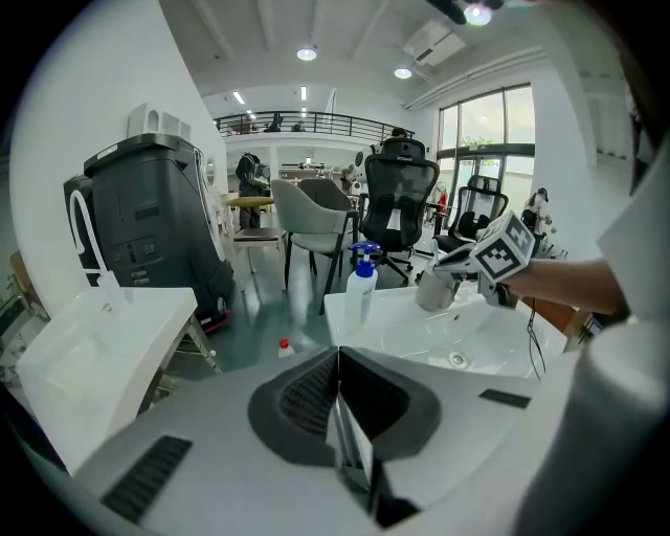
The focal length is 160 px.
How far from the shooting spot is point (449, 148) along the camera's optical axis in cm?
354.0

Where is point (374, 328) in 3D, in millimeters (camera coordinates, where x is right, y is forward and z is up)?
(80, 306, -121)

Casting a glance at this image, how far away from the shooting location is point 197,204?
2.178ft

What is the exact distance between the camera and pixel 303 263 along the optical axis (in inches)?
66.07

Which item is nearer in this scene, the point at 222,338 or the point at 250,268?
the point at 222,338

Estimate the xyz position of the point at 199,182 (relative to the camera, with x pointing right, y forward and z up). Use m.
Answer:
(-0.771, 0.666, 0.495)

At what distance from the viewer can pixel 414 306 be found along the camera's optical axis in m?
0.37

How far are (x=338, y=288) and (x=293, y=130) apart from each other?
235.91 inches

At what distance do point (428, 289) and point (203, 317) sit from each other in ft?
3.40

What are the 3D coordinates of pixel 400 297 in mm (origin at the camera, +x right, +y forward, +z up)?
(173, 395, -75)

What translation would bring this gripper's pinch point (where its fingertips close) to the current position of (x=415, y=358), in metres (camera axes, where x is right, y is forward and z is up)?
(0.138, 0.138, -0.110)

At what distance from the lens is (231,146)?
3934 mm

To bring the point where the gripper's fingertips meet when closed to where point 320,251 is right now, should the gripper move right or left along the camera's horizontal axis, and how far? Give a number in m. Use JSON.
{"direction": "left", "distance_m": 0.087}

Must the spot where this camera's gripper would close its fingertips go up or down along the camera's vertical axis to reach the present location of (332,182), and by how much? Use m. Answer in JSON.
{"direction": "up", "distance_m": 0.643}

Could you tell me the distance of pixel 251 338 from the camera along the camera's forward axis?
773 mm

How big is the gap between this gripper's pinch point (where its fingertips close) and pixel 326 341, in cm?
78.4

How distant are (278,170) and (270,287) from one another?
203.28 inches

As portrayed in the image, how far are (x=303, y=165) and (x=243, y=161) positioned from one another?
289.8cm

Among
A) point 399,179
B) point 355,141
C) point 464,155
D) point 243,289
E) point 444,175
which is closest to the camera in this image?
point 399,179

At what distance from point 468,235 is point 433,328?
61.95 inches

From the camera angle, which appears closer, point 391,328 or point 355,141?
point 391,328

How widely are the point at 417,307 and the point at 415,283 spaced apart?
1142 millimetres

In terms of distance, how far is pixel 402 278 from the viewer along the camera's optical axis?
56.43 inches

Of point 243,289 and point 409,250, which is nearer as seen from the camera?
point 243,289

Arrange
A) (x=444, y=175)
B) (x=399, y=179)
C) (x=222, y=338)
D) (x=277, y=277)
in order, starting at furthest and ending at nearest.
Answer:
1. (x=444, y=175)
2. (x=277, y=277)
3. (x=399, y=179)
4. (x=222, y=338)

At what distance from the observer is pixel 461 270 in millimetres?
248

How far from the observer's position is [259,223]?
2.86 m
